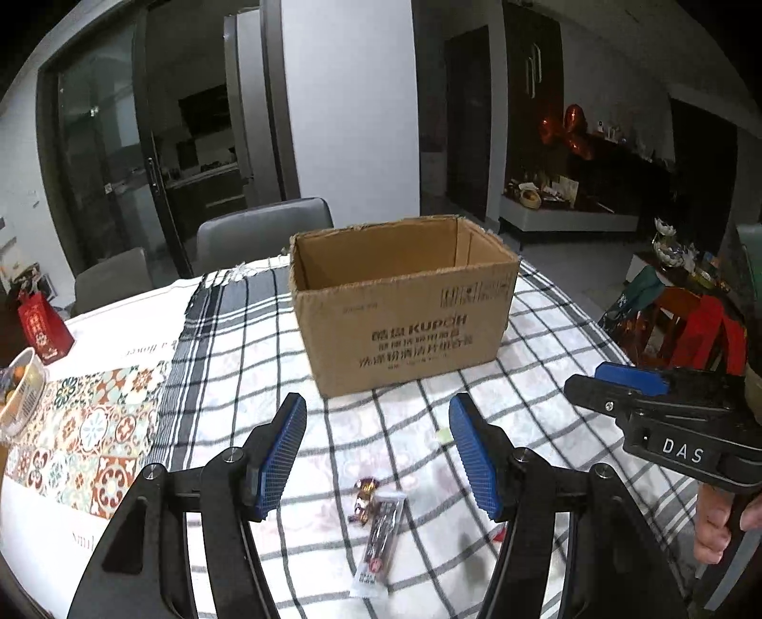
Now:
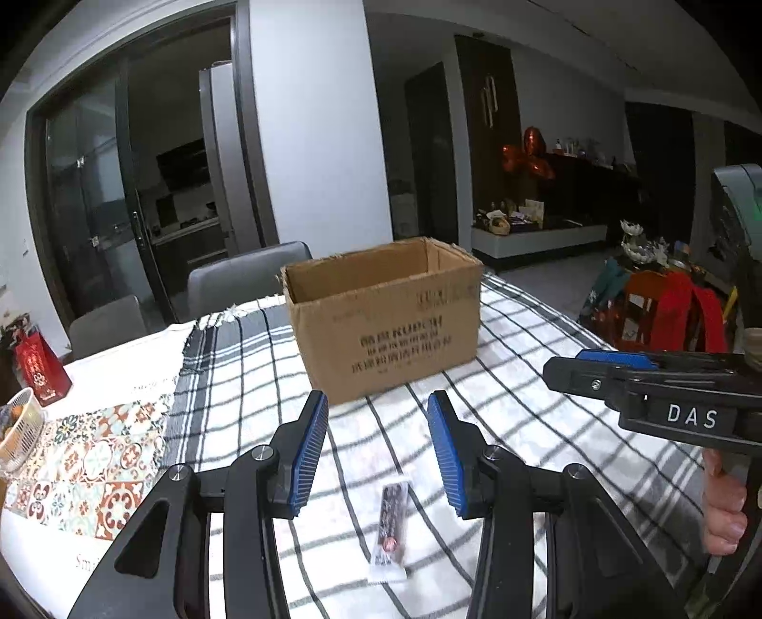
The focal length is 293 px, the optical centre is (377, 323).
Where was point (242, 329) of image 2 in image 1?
[249, 291]
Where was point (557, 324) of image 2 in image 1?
[585, 329]
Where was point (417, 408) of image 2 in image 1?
[425, 411]
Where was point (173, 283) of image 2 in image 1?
[190, 226]
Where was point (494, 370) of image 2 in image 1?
[513, 376]
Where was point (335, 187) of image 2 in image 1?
[364, 141]
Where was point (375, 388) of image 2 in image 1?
[383, 383]
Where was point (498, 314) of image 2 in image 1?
[525, 307]
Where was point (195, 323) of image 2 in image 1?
[202, 279]
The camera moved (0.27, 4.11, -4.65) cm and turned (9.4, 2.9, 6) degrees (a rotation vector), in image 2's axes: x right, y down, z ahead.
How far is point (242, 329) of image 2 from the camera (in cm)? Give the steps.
Match in image 1: (249, 291)
Lens distortion: too large to triangulate
Depth ~ 58.4 cm
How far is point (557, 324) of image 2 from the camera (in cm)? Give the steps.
Match in image 1: (585, 329)
Lens distortion: too large to triangulate
Depth ~ 46.1 cm
